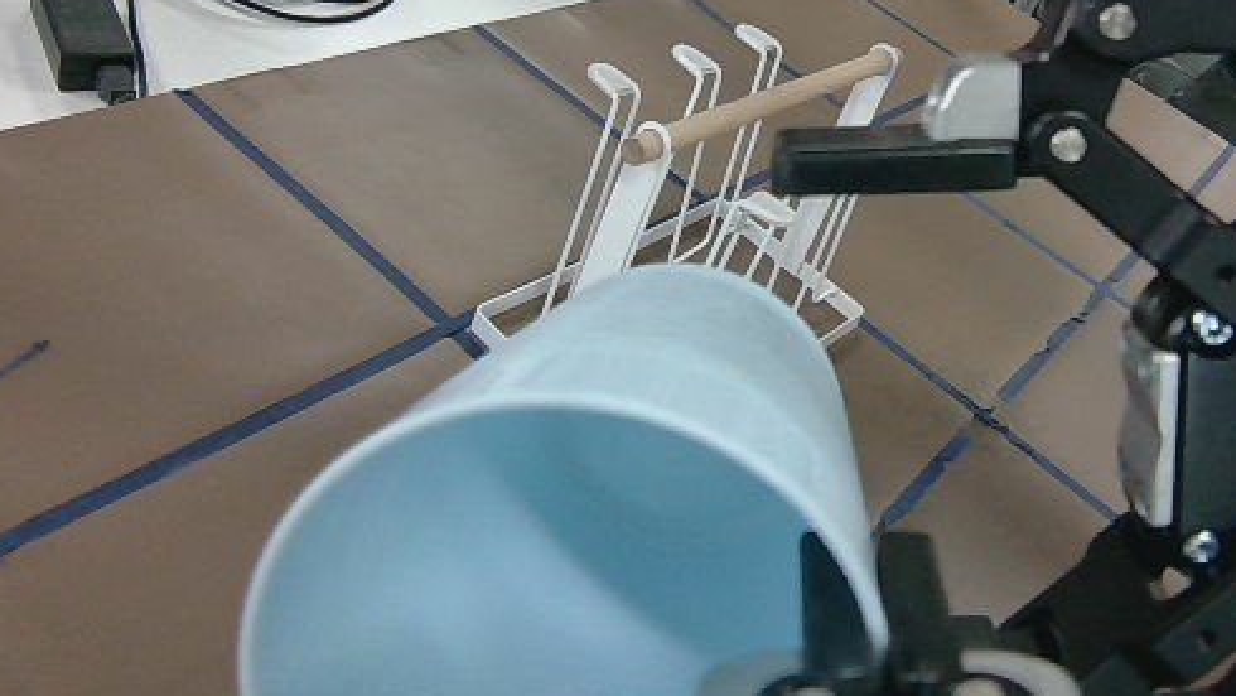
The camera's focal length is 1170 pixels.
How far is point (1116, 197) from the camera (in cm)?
17.8
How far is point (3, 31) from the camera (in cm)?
80.1
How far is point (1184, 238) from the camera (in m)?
0.179
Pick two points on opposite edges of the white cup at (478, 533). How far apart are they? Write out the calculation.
Real span ≈ 7.9 cm
Edge pixels: (255, 572), (857, 469)
Span in the image = √((857 − 255)² + (572 − 469)²) = 611 px
